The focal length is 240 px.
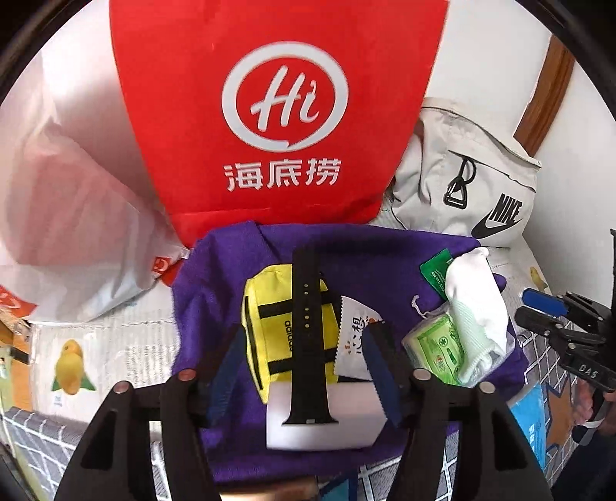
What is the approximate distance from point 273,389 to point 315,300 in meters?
0.068

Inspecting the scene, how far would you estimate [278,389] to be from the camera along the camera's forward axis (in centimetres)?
13.8

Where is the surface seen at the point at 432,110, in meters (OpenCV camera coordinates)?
(0.141, -0.173, 0.189)

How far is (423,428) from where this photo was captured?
0.051 metres

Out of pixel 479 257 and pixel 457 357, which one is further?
pixel 479 257

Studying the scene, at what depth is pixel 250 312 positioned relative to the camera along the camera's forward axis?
186mm

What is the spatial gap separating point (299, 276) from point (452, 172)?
217 mm

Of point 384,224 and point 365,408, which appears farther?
point 384,224

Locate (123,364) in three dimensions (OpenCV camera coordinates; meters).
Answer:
(-0.175, 0.094, 0.166)

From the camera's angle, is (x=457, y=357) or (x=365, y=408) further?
(x=457, y=357)

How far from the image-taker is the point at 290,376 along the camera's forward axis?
0.163m

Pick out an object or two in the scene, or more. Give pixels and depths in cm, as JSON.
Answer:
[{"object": "black watch strap", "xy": [306, 335], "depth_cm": 15.1}, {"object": "white block", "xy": [353, 421], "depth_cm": 12.6}, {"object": "green tissue pack", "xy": [435, 347], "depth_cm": 17.9}, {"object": "red bag", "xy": [277, 116], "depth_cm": 13.7}, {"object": "yellow pouch", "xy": [270, 308], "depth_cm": 18.7}, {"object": "purple towel", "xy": [389, 262], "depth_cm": 25.2}]

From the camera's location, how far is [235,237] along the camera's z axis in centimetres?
21.1

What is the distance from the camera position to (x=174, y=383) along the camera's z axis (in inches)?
2.66

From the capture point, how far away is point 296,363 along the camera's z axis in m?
0.140

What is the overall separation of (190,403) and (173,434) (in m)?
0.016

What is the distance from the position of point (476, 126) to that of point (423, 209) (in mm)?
131

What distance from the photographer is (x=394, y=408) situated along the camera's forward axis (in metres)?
0.068
